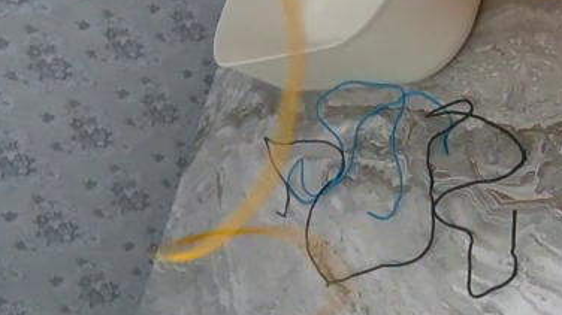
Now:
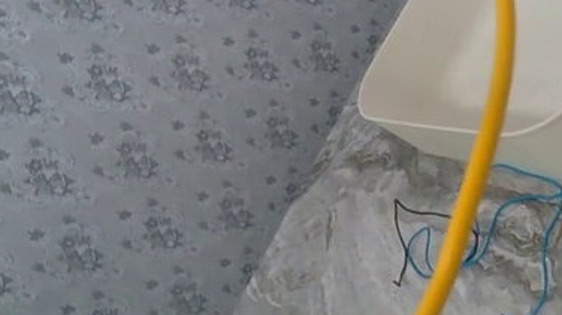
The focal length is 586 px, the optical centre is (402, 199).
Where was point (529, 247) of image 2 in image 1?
[387, 150]
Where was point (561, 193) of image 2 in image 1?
[402, 94]
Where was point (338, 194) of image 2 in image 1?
[222, 153]
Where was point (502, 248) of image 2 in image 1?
[366, 158]
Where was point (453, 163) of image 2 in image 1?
[316, 94]
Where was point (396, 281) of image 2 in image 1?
[282, 213]
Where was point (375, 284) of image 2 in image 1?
[266, 223]
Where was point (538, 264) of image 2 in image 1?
[395, 163]
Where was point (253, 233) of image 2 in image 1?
[152, 212]
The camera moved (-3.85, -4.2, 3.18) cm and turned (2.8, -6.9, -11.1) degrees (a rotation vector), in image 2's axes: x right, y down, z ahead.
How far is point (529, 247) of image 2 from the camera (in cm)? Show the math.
Match in image 1: (387, 150)
Lens distortion: small
Without the rotation = (387, 150) rotated by (-2.8, 6.9, 11.1) degrees = (464, 183)
Shift in x = 464 - 529 = -65 px
Pixels from centre = 464 - 402 = 62 px
Depth = (focal length * move right - pixels from centre * move ahead) / shift = (586 * (-3.85) - 62 * 3.18) / (-65) = (-2256.1 - 197.16) / (-65) = -2453.26 / (-65) = 37.7 cm
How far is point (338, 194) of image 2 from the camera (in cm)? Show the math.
Match in image 1: (222, 153)
Lens distortion: small
Without the rotation = (222, 153) rotated by (-2.8, 6.9, 11.1) degrees = (306, 156)
Shift in y = 156 - 194 = -38 px
Pixels from centre = 156 - 199 = -43 px
Depth = (focal length * move down - pixels from centre * move ahead) / shift = (586 * (-4.2) - (-43) * 3.18) / (-38) = (-2461.2 - (-136.74)) / (-38) = -2324.46 / (-38) = 61.2 cm
